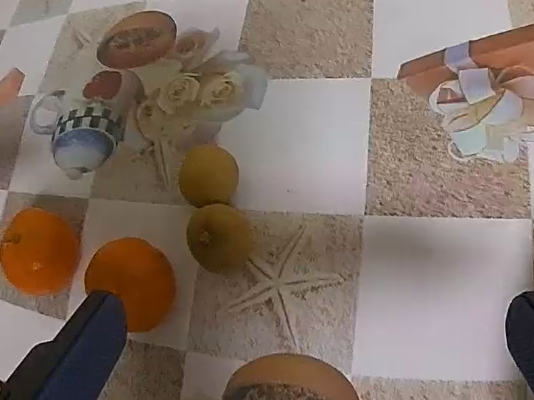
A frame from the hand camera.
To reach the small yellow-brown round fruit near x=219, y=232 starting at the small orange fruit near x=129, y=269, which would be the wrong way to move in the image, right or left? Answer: Left
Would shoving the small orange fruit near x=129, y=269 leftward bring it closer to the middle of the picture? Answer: No
